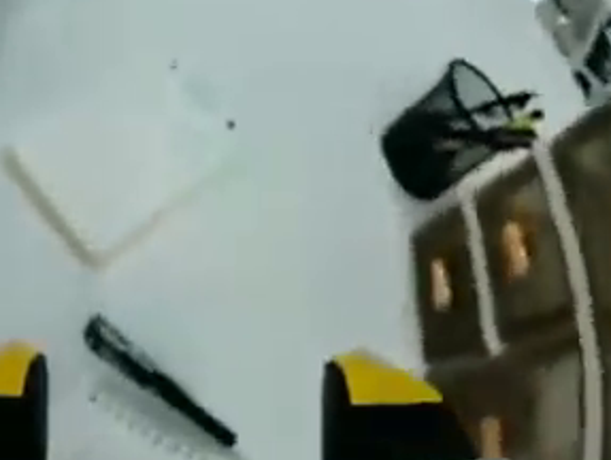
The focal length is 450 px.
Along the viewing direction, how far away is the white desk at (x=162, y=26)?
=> About 0.312 metres
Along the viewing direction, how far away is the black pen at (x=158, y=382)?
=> About 0.218 metres
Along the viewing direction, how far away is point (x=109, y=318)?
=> About 0.219 metres
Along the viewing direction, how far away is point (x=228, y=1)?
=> About 0.365 metres
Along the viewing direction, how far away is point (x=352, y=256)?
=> About 0.325 metres
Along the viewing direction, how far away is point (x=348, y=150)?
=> About 0.365 metres
